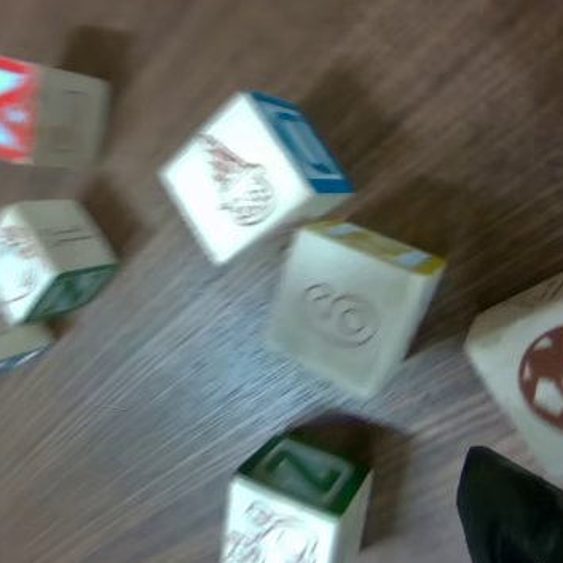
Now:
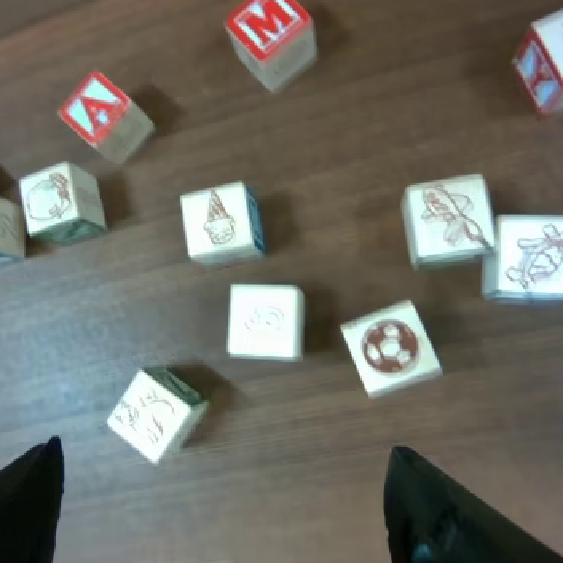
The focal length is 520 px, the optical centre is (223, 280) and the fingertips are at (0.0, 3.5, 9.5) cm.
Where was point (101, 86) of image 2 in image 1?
out of view
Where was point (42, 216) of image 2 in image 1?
[18, 293]
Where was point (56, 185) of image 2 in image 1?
[9, 245]
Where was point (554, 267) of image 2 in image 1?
out of view
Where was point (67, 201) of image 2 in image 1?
[37, 258]
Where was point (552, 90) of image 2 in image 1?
out of view
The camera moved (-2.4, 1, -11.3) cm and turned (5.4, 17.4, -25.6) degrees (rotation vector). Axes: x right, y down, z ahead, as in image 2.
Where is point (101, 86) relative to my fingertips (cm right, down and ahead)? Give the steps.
Same point in image 1: out of view, so can't triangulate
Depth: about 25.6 cm
Right of the camera = (x - centre x) * depth / focal length = (101 - 223) * 25.6 / 520 = -6.0 cm
Down from the camera = (y - centre y) * depth / focal length = (86 - 280) * 25.6 / 520 = -9.6 cm
From the fingertips = (right, down, depth) - fingertips = (-6.0, -9.6, 25.6) - (0.0, 3.5, 9.5) = (-6.0, -13.1, 16.1) cm
Would closing now pinch that exact spot? no
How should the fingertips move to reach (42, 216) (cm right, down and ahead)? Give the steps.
Same point in image 1: (18, 293)
Lens distortion: small
Without the rotation = (18, 293) rotated by (-5.4, -17.4, 25.6) degrees = (-184, 201)
Parallax in x = -184 - 42 = -226 px
Pixels from centre = -184 - 223 = -407 px
Depth = (focal length * move right - pixels from centre * move ahead) / parallax = (520 * (-2.4) - (-407) * (-11.3)) / (-226) = (-1248 - 4599.1) / (-226) = -5847.1 / (-226) = 25.9 cm
Right of the camera = (x - centre x) * depth / focal length = (42 - 223) * 25.9 / 520 = -9.0 cm
Down from the camera = (y - centre y) * depth / focal length = (216 - 280) * 25.9 / 520 = -3.2 cm
From the fingertips = (right, down, depth) - fingertips = (-9.0, -3.2, 25.9) - (0.0, 3.5, 9.5) = (-9.0, -6.7, 16.4) cm
Would closing now pinch that exact spot? no
